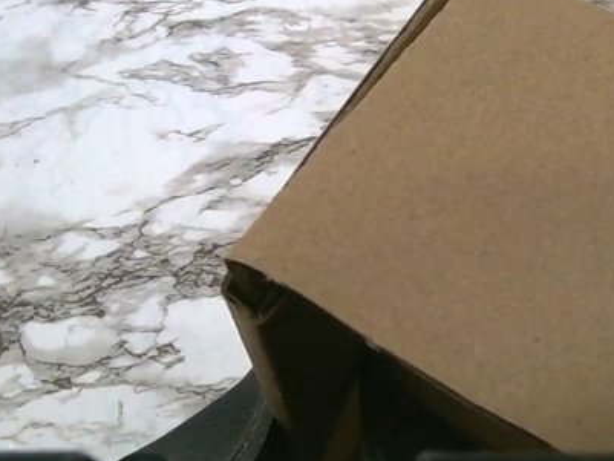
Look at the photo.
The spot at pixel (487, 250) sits 0.072 meters from the camera.
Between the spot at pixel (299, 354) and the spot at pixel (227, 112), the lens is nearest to the spot at pixel (299, 354).
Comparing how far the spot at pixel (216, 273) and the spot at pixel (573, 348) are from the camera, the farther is the spot at pixel (216, 273).
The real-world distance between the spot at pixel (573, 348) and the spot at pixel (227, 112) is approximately 0.296 meters.
